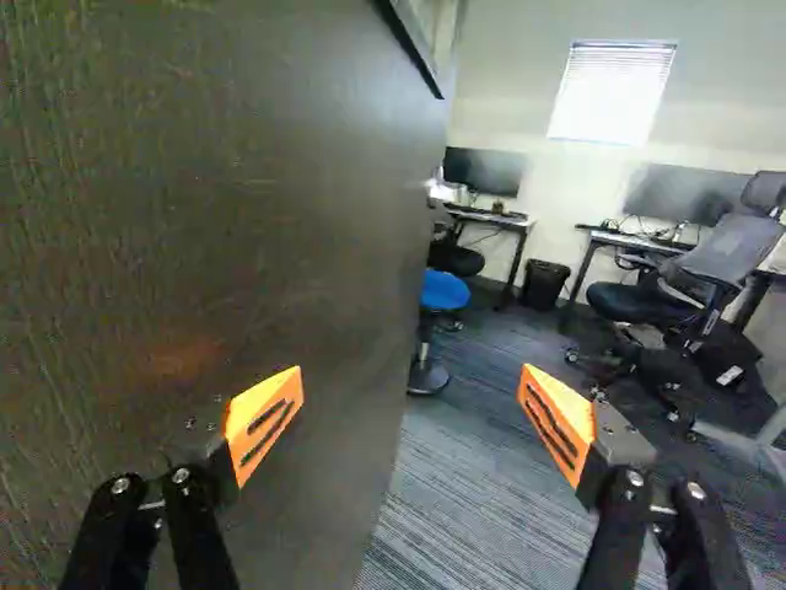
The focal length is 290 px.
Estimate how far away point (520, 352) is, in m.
1.980
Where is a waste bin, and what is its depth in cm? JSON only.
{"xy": [544, 285], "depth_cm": 266.1}
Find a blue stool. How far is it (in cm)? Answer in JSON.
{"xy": [445, 293], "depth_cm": 128.0}
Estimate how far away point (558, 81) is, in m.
2.337
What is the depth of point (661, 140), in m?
2.145
